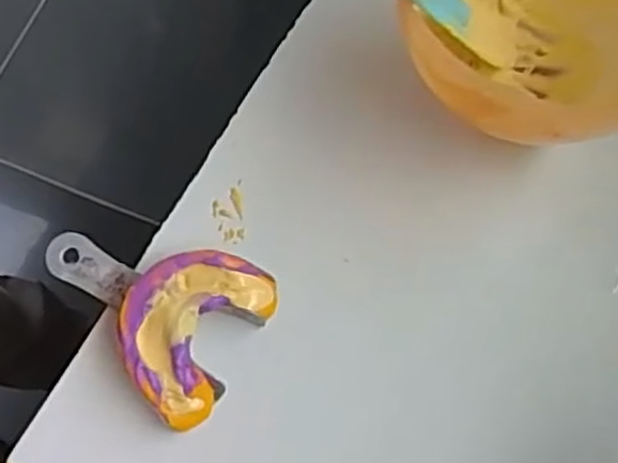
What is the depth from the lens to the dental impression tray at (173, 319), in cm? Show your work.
Edges: (64, 233), (206, 420)
Actual size across the line of sight ≈ 9.7 cm
Size in pixels = √((206 - 64)² + (420 - 233)²) = 235 px
Focal length ≈ 800 px
Distance = focal length × actual size / size in pixels = 800 × 9.7 / 235 = 33.0 cm
